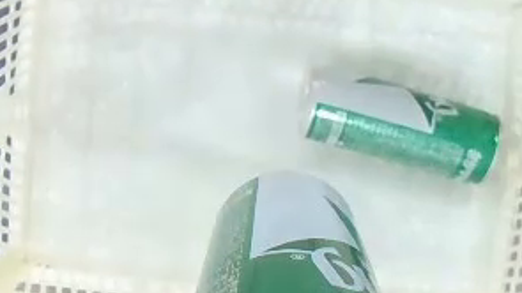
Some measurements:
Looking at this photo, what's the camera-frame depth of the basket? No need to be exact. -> 458 millimeters
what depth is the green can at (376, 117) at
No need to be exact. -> 407 millimeters
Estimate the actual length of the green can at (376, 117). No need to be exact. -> 132 millimeters
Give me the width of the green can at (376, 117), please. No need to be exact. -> 48 millimeters
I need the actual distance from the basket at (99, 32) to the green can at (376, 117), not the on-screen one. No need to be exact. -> 208 millimeters
